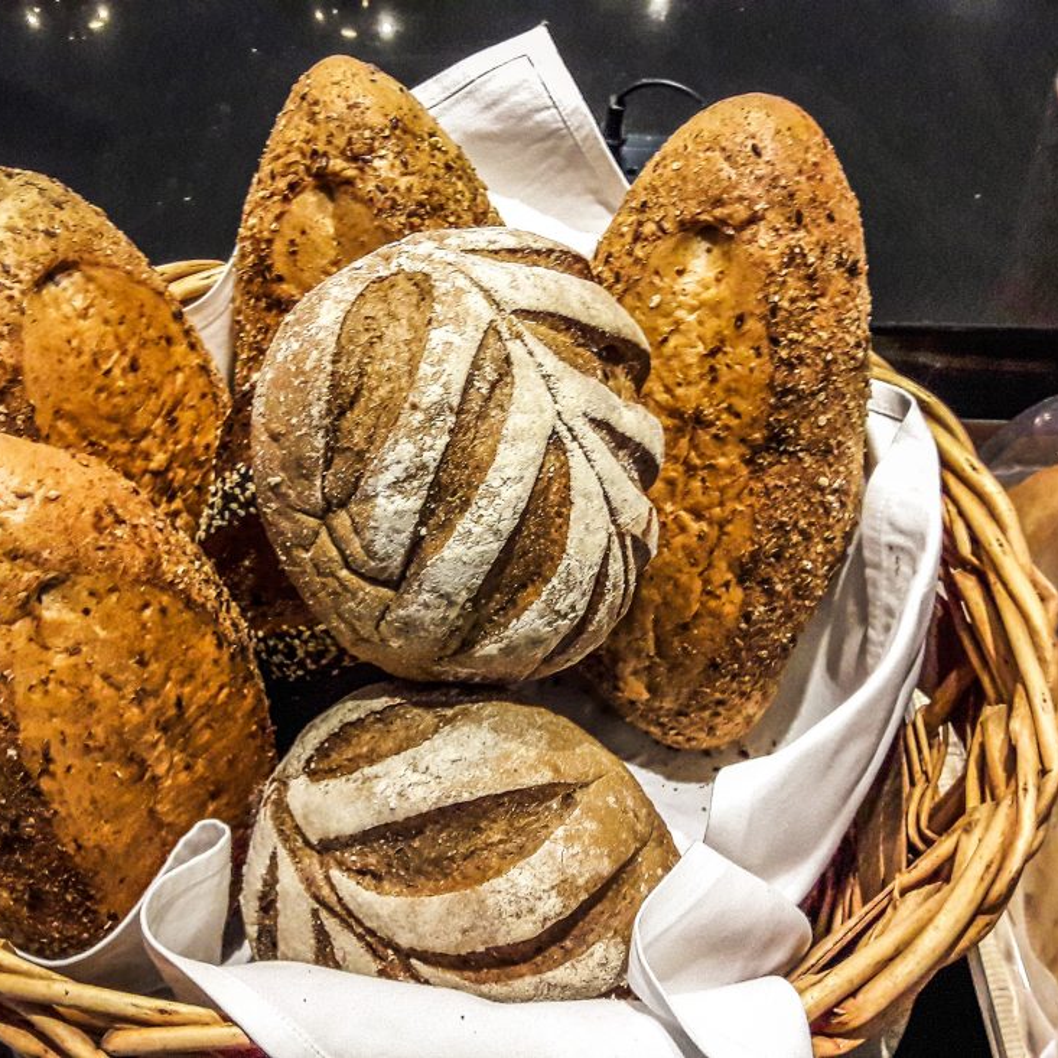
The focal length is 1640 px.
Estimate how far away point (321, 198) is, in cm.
66.5
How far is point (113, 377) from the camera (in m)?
0.630
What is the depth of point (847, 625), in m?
0.675
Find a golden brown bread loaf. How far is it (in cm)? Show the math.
Position in the image: (738, 410)
Edge pixels: (713, 744), (761, 95)
Span in the image = √((761 - 713)² + (744 - 95)²) = 651 px
Physical span ≈ 25.1 cm
Distance from the camera = focal length · physical span / span in the image = 1640 · 25.1 / 651 = 63.2 cm
